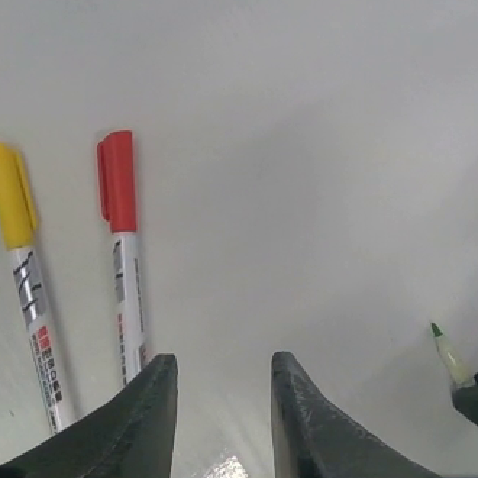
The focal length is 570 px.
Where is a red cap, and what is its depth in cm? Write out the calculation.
Location: (113, 152)
Edge pixels: (114, 132), (119, 231)
Size in pixels = sqrt((119 - 114)**2 + (231 - 132)**2) = 99 px
Actual size ~ 4.0 cm
Distance = focal length * actual size / size in pixels = 570 * 4.0 / 99 = 23.0 cm
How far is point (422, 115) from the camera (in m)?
0.29
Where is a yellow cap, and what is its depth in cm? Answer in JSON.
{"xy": [5, 167], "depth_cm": 21.4}
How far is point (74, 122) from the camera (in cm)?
23.2
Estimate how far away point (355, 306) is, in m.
0.27
